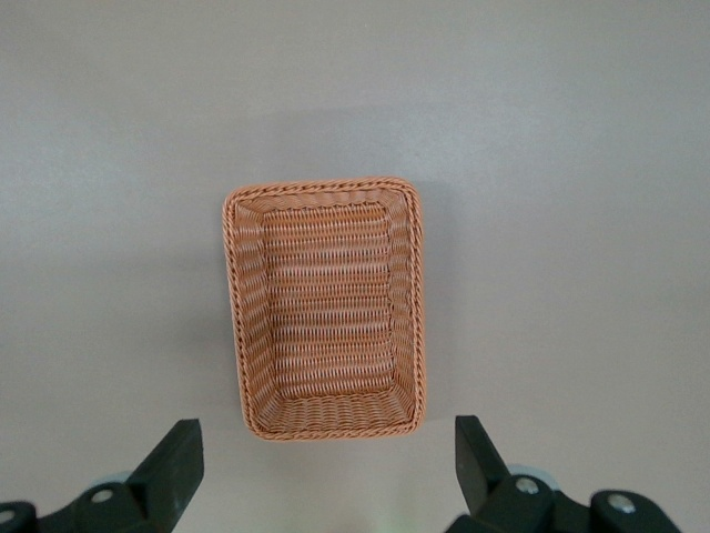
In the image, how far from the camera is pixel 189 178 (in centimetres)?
56.9

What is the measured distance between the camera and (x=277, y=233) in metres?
0.58

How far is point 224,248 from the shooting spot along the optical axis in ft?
1.90

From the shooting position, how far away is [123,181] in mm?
573

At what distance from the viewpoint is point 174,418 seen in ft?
2.05

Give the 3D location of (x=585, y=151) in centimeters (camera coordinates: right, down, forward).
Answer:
(29.7, -15.2, 55.6)

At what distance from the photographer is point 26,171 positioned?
0.57 m

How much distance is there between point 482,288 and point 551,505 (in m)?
0.51

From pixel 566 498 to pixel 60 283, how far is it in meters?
0.68

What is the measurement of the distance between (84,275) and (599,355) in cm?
73.4

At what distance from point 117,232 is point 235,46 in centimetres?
29.5

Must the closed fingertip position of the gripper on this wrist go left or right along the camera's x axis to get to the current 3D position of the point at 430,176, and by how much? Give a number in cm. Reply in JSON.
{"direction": "right", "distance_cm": 10.7}

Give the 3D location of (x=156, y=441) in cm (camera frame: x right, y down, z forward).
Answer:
(-29.6, 25.5, 62.8)

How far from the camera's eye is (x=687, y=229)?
57.1cm

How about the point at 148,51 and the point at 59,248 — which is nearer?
the point at 148,51

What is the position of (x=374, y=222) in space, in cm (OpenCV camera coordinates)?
(2.2, -6.1, 57.6)

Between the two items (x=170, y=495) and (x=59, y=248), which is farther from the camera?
(x=59, y=248)

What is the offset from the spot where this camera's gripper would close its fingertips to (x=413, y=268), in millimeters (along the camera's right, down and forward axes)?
(79, -60, 365)

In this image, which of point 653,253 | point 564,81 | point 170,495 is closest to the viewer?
point 170,495

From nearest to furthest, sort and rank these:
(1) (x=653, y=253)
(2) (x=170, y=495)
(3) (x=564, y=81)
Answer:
1. (2) (x=170, y=495)
2. (3) (x=564, y=81)
3. (1) (x=653, y=253)

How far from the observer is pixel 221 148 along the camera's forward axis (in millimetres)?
562

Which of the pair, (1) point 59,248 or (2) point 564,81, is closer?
(2) point 564,81

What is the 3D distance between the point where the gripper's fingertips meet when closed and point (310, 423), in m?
0.46

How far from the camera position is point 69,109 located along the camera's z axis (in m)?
0.56

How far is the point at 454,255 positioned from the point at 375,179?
0.16m

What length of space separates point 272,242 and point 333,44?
0.27m

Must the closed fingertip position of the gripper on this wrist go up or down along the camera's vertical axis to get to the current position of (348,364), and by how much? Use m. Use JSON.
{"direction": "down", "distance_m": 0.078}
